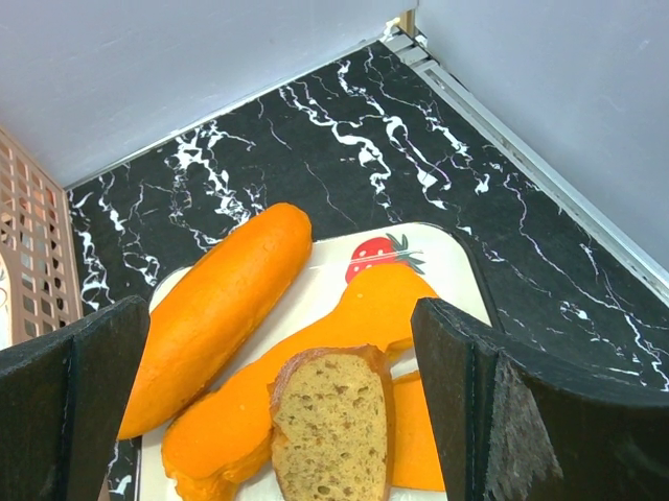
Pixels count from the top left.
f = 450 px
**how far apart the surface at x=507, y=65 and the surface at x=635, y=78
Reply in plain English.**
Between the surface at x=507, y=65 and the surface at x=635, y=78, the distance is 130 mm.

**How far away from the viewer does the surface at x=418, y=258 sit? Reply in plain English.**
Relative to the camera, the surface at x=418, y=258 sits at a depth of 359 mm.

**distance camera the surface at x=0, y=20
Reply in plain English.**
In this image, the depth of the surface at x=0, y=20 is roughly 343 mm.

**So how far away from us is the surface at x=319, y=26 in this picture? Reply in plain English.**
The distance from the camera to the surface at x=319, y=26 comes out to 492 mm.

**Report the point-to-point distance between the surface at x=0, y=20 and the surface at x=13, y=432. Reply in plain English.**
Measured in 3D, the distance from the surface at x=0, y=20 to the surface at x=13, y=432 is 405 mm.

**How much extra distance from the camera does the surface at x=507, y=65 have compared with the surface at x=13, y=432? Reply in plain English.**
From the viewpoint, the surface at x=507, y=65 is farther than the surface at x=13, y=432 by approximately 371 mm.

**What's the z-distance of the surface at x=635, y=78 from the camera? Reply in plain English.**
Looking through the camera, the surface at x=635, y=78 is about 337 mm away.

**More than 200 mm between the camera and the surface at x=668, y=367? Answer yes or no.**
yes

